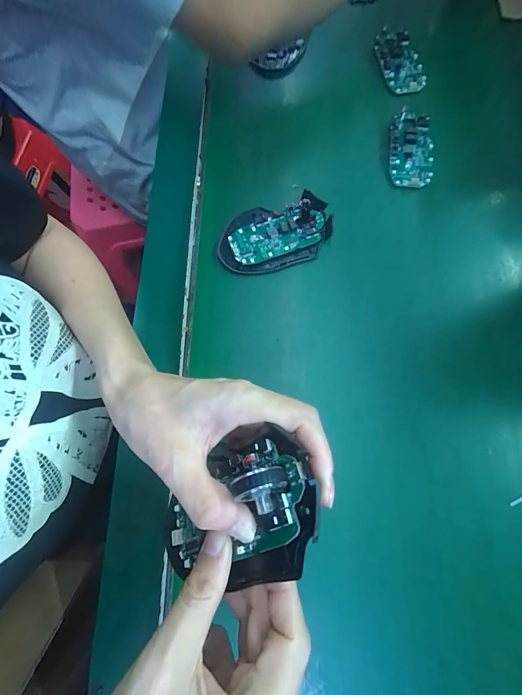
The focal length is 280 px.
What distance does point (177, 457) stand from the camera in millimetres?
137

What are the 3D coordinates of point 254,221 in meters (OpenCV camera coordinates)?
(-0.007, -0.129, 0.288)

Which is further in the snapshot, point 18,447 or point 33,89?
point 33,89

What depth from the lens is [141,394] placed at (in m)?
0.158

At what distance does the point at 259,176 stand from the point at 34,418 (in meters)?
0.462

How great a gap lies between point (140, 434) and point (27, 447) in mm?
85

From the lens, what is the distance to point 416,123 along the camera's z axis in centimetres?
31.0

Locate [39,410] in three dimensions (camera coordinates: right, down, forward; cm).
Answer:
(-14.1, 4.0, 17.9)

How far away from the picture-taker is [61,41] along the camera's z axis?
349 millimetres

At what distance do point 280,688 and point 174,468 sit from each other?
0.094 metres

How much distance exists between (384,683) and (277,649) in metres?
0.307

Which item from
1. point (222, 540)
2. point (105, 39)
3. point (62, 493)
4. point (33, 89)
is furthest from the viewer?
point (33, 89)

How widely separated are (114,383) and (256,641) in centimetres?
14.8

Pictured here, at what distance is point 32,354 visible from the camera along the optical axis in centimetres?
17.5

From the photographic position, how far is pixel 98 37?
34.9 centimetres

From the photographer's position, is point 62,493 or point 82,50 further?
point 82,50

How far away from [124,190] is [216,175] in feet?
0.589

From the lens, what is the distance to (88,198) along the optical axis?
26.42 inches

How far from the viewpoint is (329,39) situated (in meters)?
0.332

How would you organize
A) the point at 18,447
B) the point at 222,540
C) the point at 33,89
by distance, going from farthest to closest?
the point at 33,89 > the point at 18,447 > the point at 222,540

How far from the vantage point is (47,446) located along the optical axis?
0.180 meters

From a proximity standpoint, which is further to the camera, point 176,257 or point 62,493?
point 176,257

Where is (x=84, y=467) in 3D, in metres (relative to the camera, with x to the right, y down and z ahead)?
(-0.136, 0.092, 0.216)
